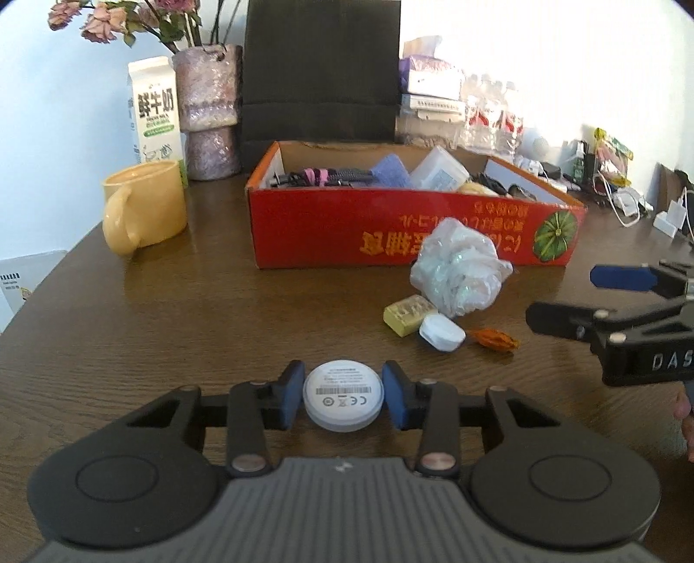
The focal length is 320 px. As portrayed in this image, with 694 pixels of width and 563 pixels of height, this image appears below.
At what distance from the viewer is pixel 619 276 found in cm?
17.9

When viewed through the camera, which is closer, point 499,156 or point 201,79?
point 201,79

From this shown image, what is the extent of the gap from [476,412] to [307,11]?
57.0 centimetres

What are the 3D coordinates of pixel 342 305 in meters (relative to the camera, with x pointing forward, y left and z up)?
(0.233, 0.001, -0.012)

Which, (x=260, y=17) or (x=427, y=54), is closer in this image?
(x=260, y=17)

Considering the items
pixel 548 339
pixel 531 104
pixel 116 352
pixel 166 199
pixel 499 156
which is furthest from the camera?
pixel 531 104

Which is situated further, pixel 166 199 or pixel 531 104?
pixel 531 104

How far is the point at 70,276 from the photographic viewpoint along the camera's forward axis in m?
0.253

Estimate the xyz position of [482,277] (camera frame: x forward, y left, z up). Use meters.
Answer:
(0.194, -0.088, 0.007)

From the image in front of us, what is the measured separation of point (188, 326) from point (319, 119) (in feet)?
1.364

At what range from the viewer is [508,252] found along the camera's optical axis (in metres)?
0.280

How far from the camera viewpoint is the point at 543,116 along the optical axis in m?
0.603

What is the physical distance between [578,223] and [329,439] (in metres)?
0.312

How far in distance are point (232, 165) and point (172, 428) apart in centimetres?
53.9

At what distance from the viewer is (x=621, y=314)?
0.348ft

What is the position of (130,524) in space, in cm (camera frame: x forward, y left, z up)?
(3.4, 3.6, -4.0)

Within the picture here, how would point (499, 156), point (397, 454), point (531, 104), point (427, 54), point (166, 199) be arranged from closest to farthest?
point (397, 454) < point (166, 199) < point (427, 54) < point (499, 156) < point (531, 104)

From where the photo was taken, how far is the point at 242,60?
0.426m

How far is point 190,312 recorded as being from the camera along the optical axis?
0.722 ft

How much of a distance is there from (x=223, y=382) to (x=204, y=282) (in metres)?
0.111

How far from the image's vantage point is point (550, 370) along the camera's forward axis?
0.180 m

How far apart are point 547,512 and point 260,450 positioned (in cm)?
6.0

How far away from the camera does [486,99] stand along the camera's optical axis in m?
0.548
